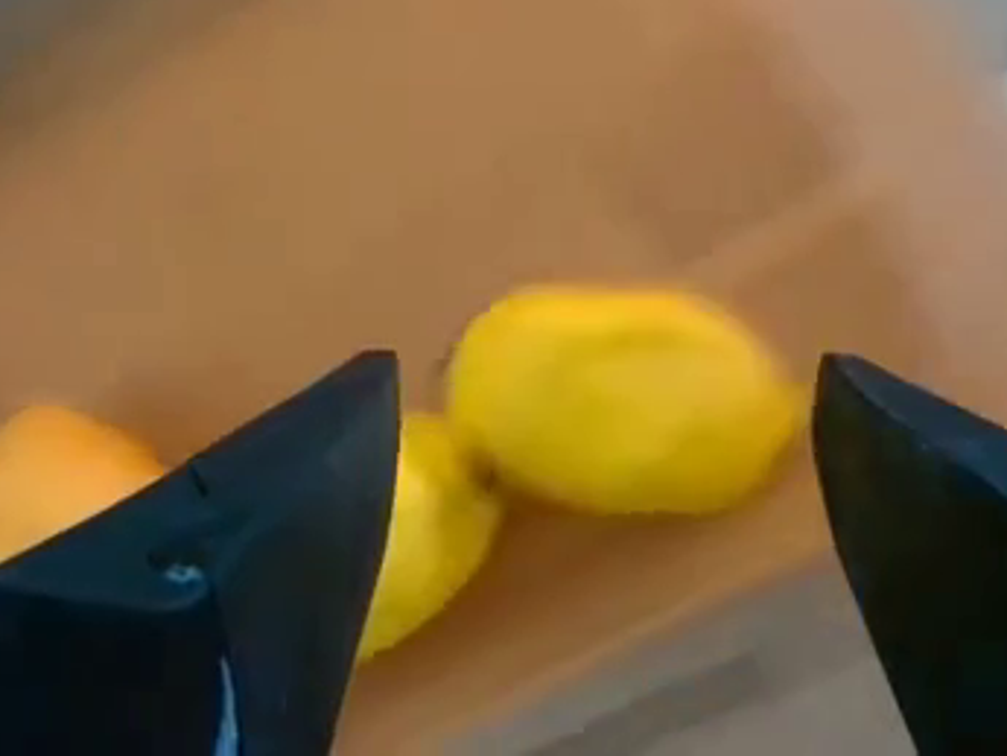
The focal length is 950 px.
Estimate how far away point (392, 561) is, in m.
0.184
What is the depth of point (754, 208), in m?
0.226
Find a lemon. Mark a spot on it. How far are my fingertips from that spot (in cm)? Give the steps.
Where the fingertips would meet: pixel (586, 405), depth ≈ 11.0 cm
Lemon: pixel (623, 401), depth ≈ 18.5 cm
Forward = object depth − fingertip depth = 18.5 − 11.0 = 7.5 cm
Right of the fingertips ≈ 1.4 cm
Down from the fingertips ≈ 1.3 cm
Total distance = √(forward² + right² + down²) = √(7.5² + 1.4² + 1.3²) = 7.7 cm
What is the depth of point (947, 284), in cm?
21.7
